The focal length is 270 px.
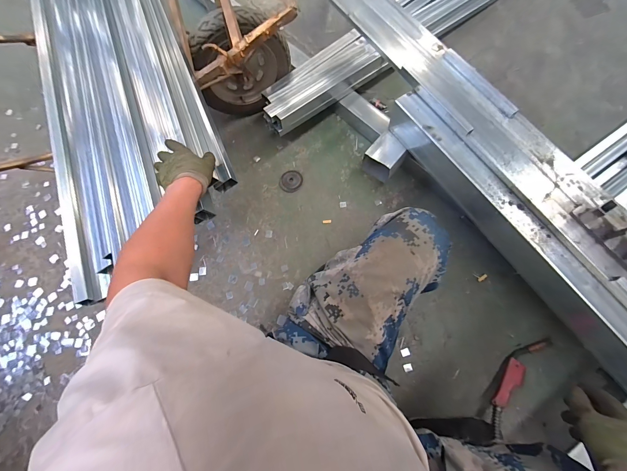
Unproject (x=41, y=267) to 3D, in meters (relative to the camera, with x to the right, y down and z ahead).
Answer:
(-1.039, 0.121, 1.048)

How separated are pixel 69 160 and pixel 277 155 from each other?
638 millimetres

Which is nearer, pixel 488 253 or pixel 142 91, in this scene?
pixel 142 91

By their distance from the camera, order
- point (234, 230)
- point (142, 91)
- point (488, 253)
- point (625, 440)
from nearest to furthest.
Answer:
point (625, 440) < point (142, 91) < point (488, 253) < point (234, 230)

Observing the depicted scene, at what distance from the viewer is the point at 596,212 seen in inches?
22.68

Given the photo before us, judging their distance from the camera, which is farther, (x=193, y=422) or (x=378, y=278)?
(x=378, y=278)

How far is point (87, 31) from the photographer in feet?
2.67

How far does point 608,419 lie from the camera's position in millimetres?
382

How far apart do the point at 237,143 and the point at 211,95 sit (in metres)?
0.20

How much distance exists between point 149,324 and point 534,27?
5.787 feet

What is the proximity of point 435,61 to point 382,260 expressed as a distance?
0.65 meters

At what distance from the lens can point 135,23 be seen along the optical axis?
76.0 cm

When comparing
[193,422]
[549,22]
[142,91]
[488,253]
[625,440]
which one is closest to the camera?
[193,422]

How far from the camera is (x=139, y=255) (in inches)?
13.44

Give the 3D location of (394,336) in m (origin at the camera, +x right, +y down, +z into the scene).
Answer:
(0.151, 0.188, 0.514)

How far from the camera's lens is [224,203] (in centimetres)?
105.5

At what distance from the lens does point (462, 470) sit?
1.396 feet

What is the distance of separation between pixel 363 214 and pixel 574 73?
101.6cm

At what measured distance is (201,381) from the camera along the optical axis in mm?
166

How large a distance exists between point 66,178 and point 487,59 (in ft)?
4.97

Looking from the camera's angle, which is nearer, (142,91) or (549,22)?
(142,91)

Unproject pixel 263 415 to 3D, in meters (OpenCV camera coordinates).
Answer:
(-0.031, 0.112, 0.171)

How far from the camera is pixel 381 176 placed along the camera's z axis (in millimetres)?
899
